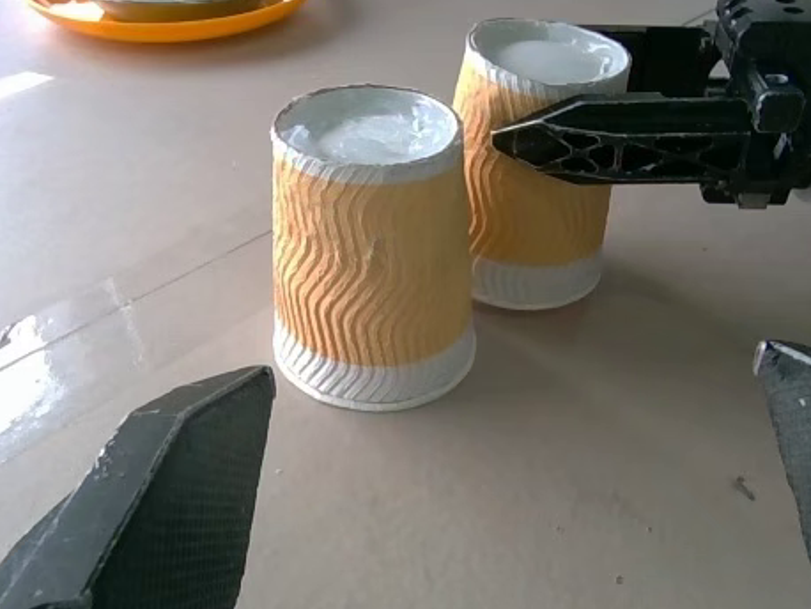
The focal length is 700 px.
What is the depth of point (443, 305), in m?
0.230
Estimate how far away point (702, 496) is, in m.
0.217
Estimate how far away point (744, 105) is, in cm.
20.1
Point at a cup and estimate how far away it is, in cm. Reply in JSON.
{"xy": [372, 335], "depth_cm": 22.4}
